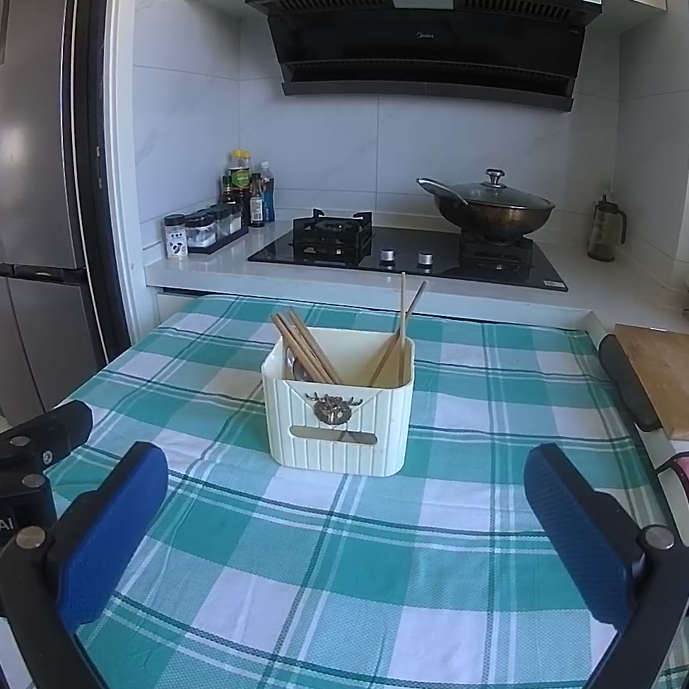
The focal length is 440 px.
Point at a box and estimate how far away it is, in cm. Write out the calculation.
Pixel: (352, 427)
Opposite edges: (264, 396), (410, 406)
Apparent size = sqrt((410 - 264)**2 + (406 - 396)**2) = 146 px
Actual size ~ 15.3 cm
Depth = focal length * actual size / apparent size = 440 * 15.3 / 146 = 46.1 cm
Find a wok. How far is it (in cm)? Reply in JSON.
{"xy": [490, 208], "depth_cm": 91.7}
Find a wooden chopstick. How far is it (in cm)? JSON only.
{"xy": [302, 328], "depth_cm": 53.8}
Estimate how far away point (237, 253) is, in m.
1.09
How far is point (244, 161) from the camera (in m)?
1.32
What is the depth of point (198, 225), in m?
1.06
